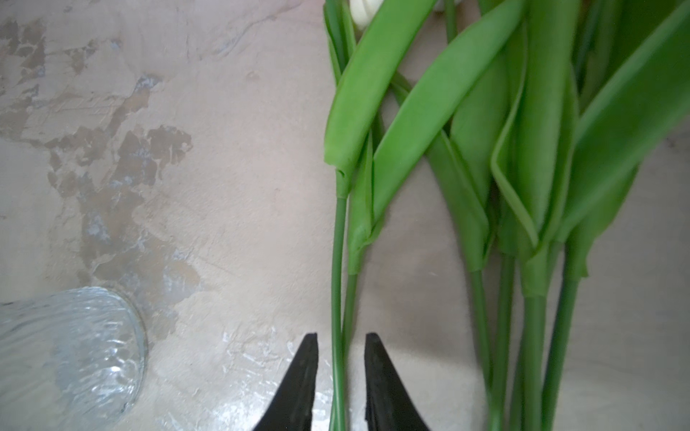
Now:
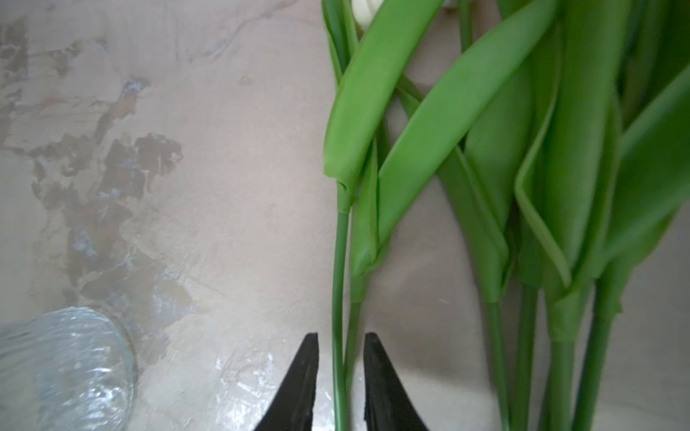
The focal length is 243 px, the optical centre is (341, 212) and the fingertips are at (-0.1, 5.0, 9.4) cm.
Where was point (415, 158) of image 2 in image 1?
[406, 142]
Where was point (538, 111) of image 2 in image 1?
[511, 97]
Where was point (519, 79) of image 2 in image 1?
[496, 71]
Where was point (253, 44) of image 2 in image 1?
[259, 43]
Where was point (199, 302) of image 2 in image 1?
[207, 280]
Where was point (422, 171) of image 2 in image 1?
[412, 153]
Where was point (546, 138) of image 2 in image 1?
[516, 119]
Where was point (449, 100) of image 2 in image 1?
[434, 88]
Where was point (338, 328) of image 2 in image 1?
[337, 301]
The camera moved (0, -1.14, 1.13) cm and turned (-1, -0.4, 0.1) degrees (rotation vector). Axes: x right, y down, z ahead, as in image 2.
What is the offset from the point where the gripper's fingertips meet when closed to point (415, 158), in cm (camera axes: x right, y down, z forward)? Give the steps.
Match in image 1: (406, 142)
Lens distortion: small
Corrected for the turn = (406, 142) rotated by (1, 0.4, -0.1) degrees = (408, 137)
Parallax in y = 137 − 158 = -21 px
Pixels from centre = 137 − 212 = -75 px
Depth = (focal length × move down − pixels from centre × move ahead) / parallax = (243 × (-1.14) − (-75) × 1.13) / (-21) = (-277.02 − (-84.75)) / (-21) = -192.27 / (-21) = 9.2 cm
Right of the camera = (x − centre x) × depth / focal length = (415 − 341) × 9.2 / 243 = 2.8 cm
Down from the camera = (y − centre y) × depth / focal length = (158 − 212) × 9.2 / 243 = -2.0 cm
Offset = (right, down, depth) − fingertips = (2.8, -2.0, 9.2) − (-0.1, 5.0, 9.4) = (2.9, -7.0, -0.2) cm
Between the fingers? no
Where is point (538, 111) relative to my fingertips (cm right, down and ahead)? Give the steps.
Match in image 1: (511, 97)
Lens distortion: small
Corrected for the turn = (511, 97) rotated by (1, 0.4, -0.1) degrees = (515, 91)
Parallax in x = 515 − 538 = -23 px
Pixels from centre = 515 − 341 = 174 px
Depth = (focal length × move right − pixels from centre × move ahead) / parallax = (243 × 0 − 174 × 1.13) / (-23) = (0 − 196.62) / (-23) = -196.62 / (-23) = 8.5 cm
Right of the camera ≈ 6.9 cm
Down from the camera ≈ -3.3 cm
Offset = (right, down, depth) − fingertips = (6.9, -3.3, 8.5) − (-0.1, 5.0, 9.4) = (7.0, -8.3, -0.9) cm
Between the fingers? no
